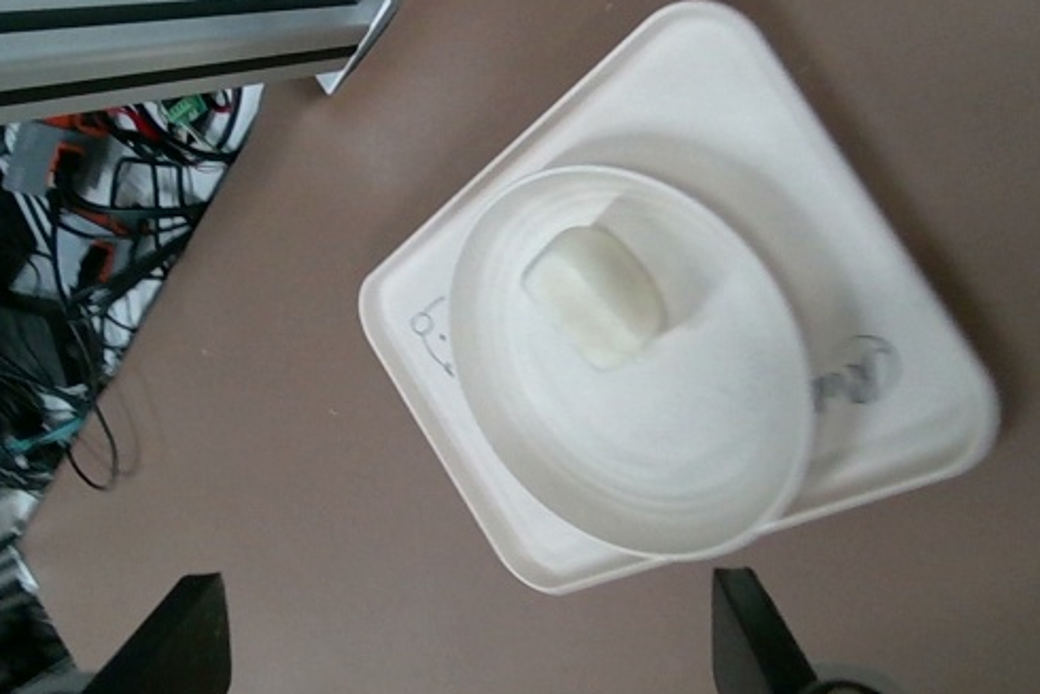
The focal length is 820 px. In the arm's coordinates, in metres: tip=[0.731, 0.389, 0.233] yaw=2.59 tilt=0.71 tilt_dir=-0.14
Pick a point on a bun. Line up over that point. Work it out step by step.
Bun: at (593, 298)
Going straight down, the gripper lands at: (844, 266)
Gap right in the image ~ -0.106 m
Gap up in the image ~ -0.034 m
Image right, in the arm's axes = (cos(yaw), sin(yaw)) = (cos(2.59), sin(2.59)) = (-0.852, 0.524)
Image up, in the arm's axes = (-sin(yaw), cos(yaw)) = (-0.524, -0.852)
Move = gap right * image right + gap up * image up = -0.106 * (-0.852, 0.524) + (-0.034) * (-0.524, -0.852) = (0.108, -0.027) m
New position = tip + move = (0.731, 0.389) + (0.108, -0.027) = (0.839, 0.362) m
Length of the move = sqrt(0.108**2 + (-0.027)**2) = 0.111 m
Lined up to begin with (within 0.02 m)? 0.111 >= 0.02, so no
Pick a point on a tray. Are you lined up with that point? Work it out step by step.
Tray: at (879, 325)
Going straight down, the gripper lands at: (844, 266)
Gap right in the image ~ 0.017 m
Gap up in the image ~ -0.022 m
Image right, in the arm's axes = (cos(yaw), sin(yaw)) = (cos(2.59), sin(2.59)) = (-0.852, 0.524)
Image up, in the arm's axes = (-sin(yaw), cos(yaw)) = (-0.524, -0.852)
Move = gap right * image right + gap up * image up = 0.017 * (-0.852, 0.524) + (-0.022) * (-0.524, -0.852) = (-0.003, 0.028) m
New position = tip + move = (0.731, 0.389) + (-0.003, 0.028) = (0.728, 0.417) m
Length of the move = sqrt((-0.003)**2 + 0.028**2) = 0.028 m
Lined up (within 0.02 m)? 0.028 >= 0.02, so no
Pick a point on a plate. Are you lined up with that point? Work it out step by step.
Plate: at (692, 455)
Going straight down, the gripper lands at: (844, 266)
Gap right in the image ~ -0.058 m
Gap up in the image ~ -0.111 m
Image right, in the arm's axes = (cos(yaw), sin(yaw)) = (cos(2.59), sin(2.59)) = (-0.852, 0.524)
Image up, in the arm's axes = (-sin(yaw), cos(yaw)) = (-0.524, -0.852)
Move = gap right * image right + gap up * image up = -0.058 * (-0.852, 0.524) + (-0.111) * (-0.524, -0.852) = (0.108, 0.064) m
New position = tip + move = (0.731, 0.389) + (0.108, 0.064) = (0.839, 0.453) m
Length of the move = sqrt(0.108**2 + 0.064**2) = 0.126 m
Lined up (within 0.02 m)? 0.126 >= 0.02, so no
